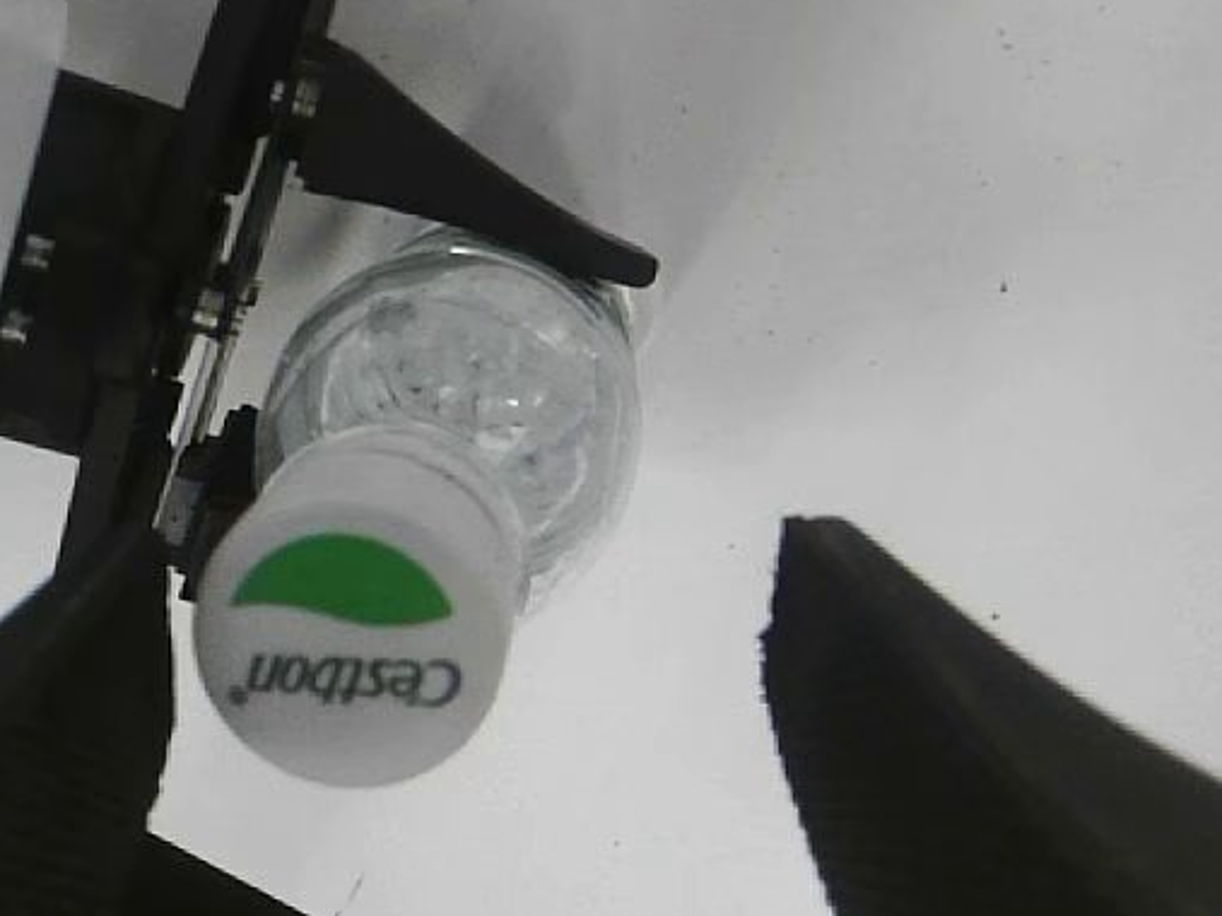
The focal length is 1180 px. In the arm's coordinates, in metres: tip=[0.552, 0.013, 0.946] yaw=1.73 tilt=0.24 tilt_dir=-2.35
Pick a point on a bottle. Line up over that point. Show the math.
Bottle: pixel (492, 432)
Going straight down, the gripper lands at: (474, 610)
Error right in the picture ≈ -0.003 m
Error up in the picture ≈ 0.004 m
Picture right, in the arm's axes = (cos(yaw), sin(yaw)) = (cos(1.73), sin(1.73)) = (-0.159, 0.987)
Picture up, in the arm's axes = (-sin(yaw), cos(yaw)) = (-0.987, -0.159)
Move = error right · picture right + error up · picture up = -0.003 · (-0.159, 0.987) + 0.004 · (-0.987, -0.159) = (-0.003, -0.004) m
Target = tip + move = (0.552, 0.013) + (-0.003, -0.004) = (0.549, 0.009) m
Distance to move = √((-0.003)² + (-0.004)²) = 0.005 m
Lined up already (within 0.02 m)? 0.005 < 0.02, so yes
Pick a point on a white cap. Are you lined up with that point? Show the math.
White cap: pixel (360, 599)
Going straight down, the gripper lands at: (474, 610)
Error right in the picture ≈ -0.009 m
Error up in the picture ≈ 0.006 m
Picture right, in the arm's axes = (cos(yaw), sin(yaw)) = (cos(1.73), sin(1.73)) = (-0.159, 0.987)
Picture up, in the arm's axes = (-sin(yaw), cos(yaw)) = (-0.987, -0.159)
Move = error right · picture right + error up · picture up = -0.009 · (-0.159, 0.987) + 0.006 · (-0.987, -0.159) = (-0.004, -0.010) m
Target = tip + move = (0.552, 0.013) + (-0.004, -0.010) = (0.548, 0.003) m
Distance to move = √((-0.004)² + (-0.010)²) = 0.011 m
Lined up (within 0.02 m)? 0.011 < 0.02, so yes
